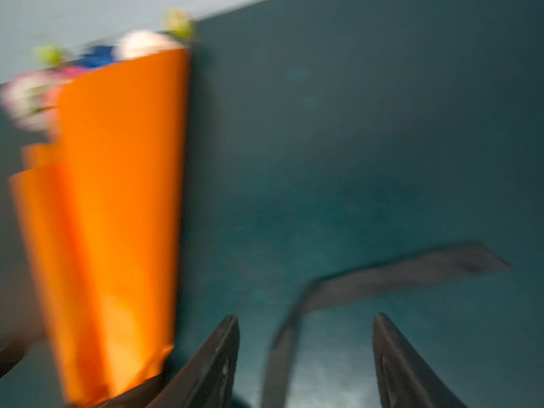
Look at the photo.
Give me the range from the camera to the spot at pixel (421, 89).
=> 0.241 meters, roughly.
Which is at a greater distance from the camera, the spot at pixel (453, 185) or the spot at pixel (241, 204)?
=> That's the spot at pixel (241, 204).
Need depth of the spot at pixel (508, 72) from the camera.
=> Roughly 0.215 meters.
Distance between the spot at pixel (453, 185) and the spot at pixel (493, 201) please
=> Just about 0.037 meters.
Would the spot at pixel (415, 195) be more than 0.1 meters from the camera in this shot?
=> yes
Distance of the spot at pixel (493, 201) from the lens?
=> Estimated at 0.196 meters.
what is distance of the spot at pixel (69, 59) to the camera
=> The spot at pixel (69, 59) sits about 0.352 meters away.
